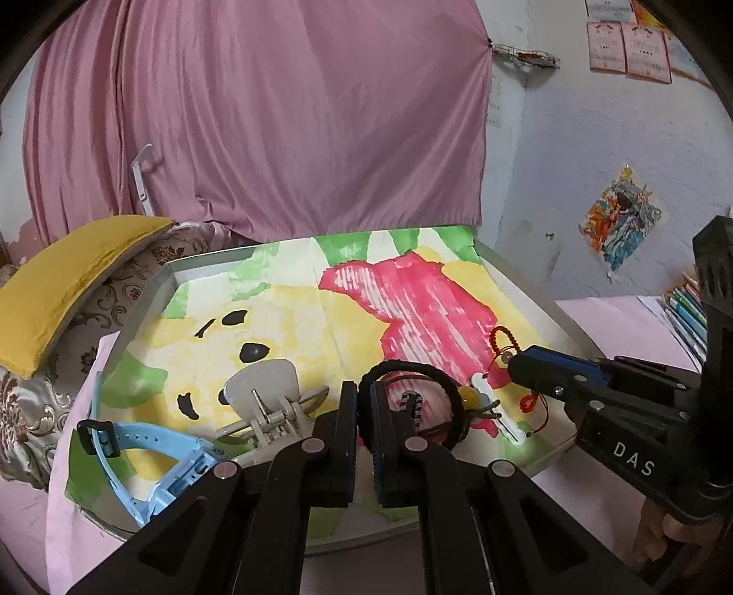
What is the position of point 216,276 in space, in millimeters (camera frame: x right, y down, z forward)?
(-146, -43, 254)

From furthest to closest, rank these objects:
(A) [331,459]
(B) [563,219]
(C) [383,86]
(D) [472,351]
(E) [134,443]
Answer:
(B) [563,219] → (C) [383,86] → (D) [472,351] → (E) [134,443] → (A) [331,459]

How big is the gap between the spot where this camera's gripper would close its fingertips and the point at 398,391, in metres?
0.050

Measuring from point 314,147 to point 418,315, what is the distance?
1017mm

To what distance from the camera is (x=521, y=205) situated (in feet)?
3.813

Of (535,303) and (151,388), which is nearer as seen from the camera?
(151,388)

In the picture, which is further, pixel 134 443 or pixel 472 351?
pixel 472 351

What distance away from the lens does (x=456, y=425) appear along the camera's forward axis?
133 mm

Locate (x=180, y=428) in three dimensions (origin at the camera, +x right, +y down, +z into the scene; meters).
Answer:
(-0.112, 0.068, 0.138)

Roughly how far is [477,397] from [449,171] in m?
1.229

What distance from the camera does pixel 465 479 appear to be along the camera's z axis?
0.063 metres

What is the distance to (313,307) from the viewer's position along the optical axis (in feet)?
0.778

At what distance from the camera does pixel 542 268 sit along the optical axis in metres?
1.091

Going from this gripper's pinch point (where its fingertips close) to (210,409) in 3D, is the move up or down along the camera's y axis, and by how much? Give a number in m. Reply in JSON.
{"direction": "down", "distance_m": 0.022}

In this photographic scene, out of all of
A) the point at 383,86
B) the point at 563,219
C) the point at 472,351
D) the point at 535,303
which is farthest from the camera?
the point at 563,219

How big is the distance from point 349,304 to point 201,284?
149 mm

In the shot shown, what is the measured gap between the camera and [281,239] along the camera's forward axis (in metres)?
1.205

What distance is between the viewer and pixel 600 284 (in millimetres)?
770

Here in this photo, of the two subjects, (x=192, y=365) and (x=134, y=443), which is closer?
(x=134, y=443)

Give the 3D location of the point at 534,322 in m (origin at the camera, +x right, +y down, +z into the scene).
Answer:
(0.163, 0.004, 0.231)

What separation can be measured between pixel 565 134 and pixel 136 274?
1.552 metres

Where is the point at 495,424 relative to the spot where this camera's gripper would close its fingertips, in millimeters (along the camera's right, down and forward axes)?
(84, 32, 24)

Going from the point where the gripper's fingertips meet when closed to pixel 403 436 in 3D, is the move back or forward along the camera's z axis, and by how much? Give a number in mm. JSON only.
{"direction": "back", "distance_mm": 53}

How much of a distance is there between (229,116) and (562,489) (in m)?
1.306

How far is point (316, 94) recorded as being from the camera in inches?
31.64

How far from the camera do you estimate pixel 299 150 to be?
95.9 cm

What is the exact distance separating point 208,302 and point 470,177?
128.4 cm
